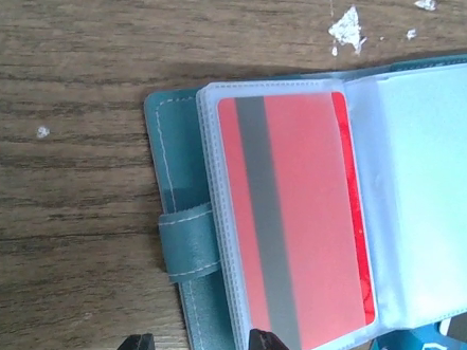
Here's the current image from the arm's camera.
If a caption for this image read 'the card located at x=288, y=150 is on the right, the teal wallet is on the left', would the caption contain an error? No
The gripper is over the teal wallet and must go to the card located at x=288, y=150. Which way across the image should it move, right or left? Right
